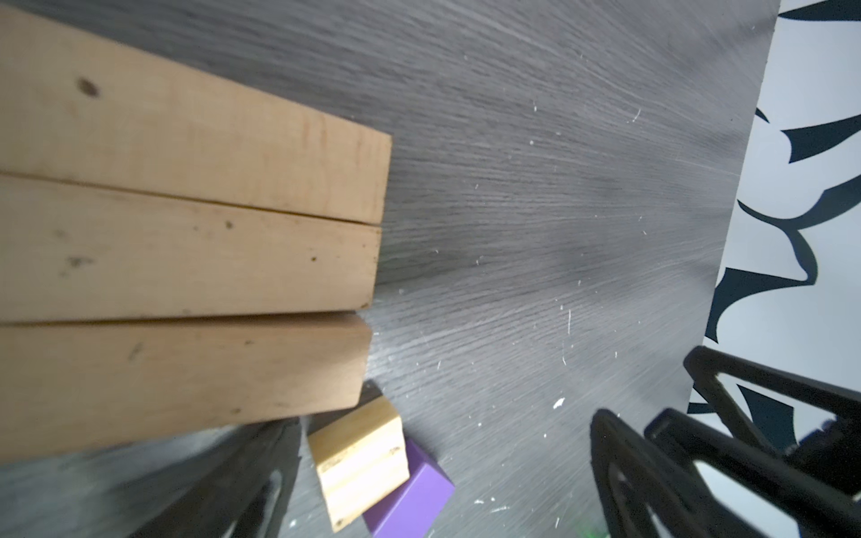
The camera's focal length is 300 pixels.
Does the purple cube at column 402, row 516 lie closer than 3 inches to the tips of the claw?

yes

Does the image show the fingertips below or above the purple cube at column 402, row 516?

above

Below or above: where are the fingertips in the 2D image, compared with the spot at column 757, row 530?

above

